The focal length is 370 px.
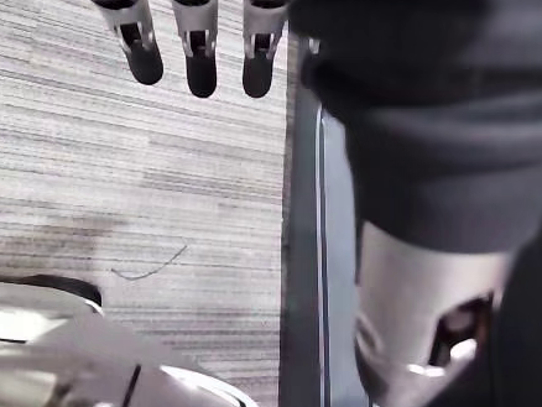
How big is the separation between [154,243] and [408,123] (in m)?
0.553

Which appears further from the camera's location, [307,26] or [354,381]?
[354,381]

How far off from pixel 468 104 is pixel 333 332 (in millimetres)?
500

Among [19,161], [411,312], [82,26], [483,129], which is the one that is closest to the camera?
[483,129]

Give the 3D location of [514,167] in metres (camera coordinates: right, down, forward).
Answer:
(0.041, -0.006, 0.068)

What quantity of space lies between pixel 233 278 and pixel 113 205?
22.2 cm

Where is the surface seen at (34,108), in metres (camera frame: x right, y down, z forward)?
(-0.353, -0.142, 0.534)

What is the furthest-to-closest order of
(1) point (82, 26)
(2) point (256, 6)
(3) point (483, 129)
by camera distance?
1. (1) point (82, 26)
2. (2) point (256, 6)
3. (3) point (483, 129)

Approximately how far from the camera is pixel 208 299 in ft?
1.956

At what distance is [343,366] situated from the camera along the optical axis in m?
0.521

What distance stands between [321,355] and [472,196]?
0.484m

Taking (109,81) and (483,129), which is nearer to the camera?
(483,129)

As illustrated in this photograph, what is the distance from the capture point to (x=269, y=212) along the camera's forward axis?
667 mm

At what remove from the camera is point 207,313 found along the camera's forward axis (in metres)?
0.592

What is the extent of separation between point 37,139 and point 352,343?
1.748ft

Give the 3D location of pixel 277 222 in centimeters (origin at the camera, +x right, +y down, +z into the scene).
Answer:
(1.3, 3.3, 67.1)

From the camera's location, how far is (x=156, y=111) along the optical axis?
24.06 inches

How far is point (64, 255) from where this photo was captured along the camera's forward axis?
0.521 m

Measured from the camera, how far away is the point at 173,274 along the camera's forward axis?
0.580m

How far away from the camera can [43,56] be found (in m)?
0.550

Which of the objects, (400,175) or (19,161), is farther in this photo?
(19,161)

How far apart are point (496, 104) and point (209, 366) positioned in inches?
23.41

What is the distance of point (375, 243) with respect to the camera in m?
0.089
